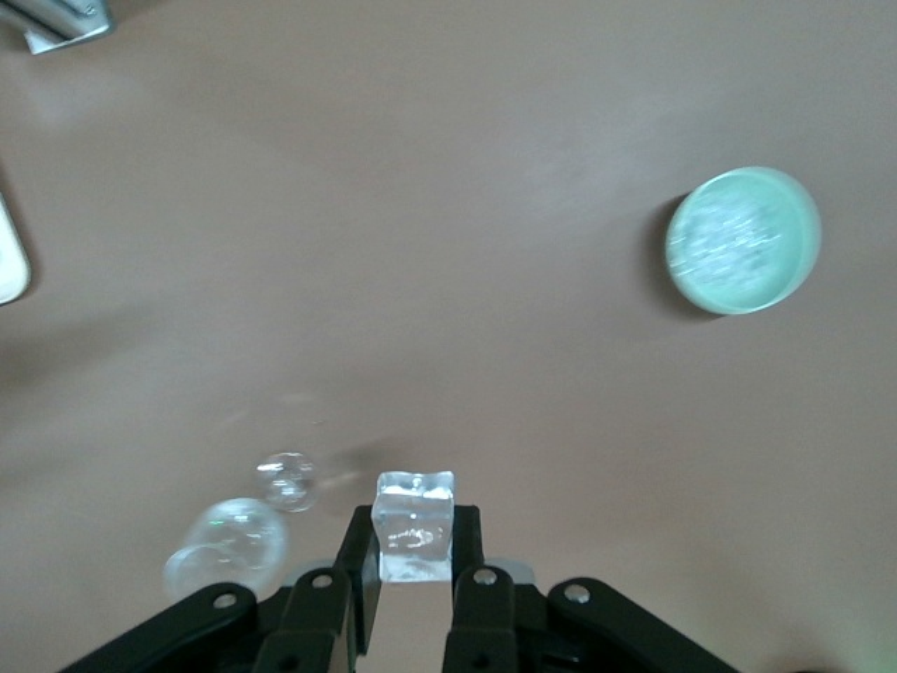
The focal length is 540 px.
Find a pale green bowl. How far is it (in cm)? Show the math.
Location: (743, 237)
Endpoints: (713, 180), (774, 303)
Span in pixels = √((774 - 713)² + (303 - 180)²) = 137 px
Physical span ≈ 13.3 cm
Depth = focal length × physical span / span in pixels = 540 × 13.3 / 137 = 52.4 cm
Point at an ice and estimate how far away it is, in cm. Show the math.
Location: (412, 515)
Endpoints: (374, 527), (452, 527)
Span in pixels = 452 - 374 = 78 px
Physical span ≈ 2.1 cm
Depth = focal length × physical span / span in pixels = 540 × 2.1 / 78 = 14.5 cm
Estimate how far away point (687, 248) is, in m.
0.535
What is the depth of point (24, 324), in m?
0.582
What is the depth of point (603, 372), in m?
0.581
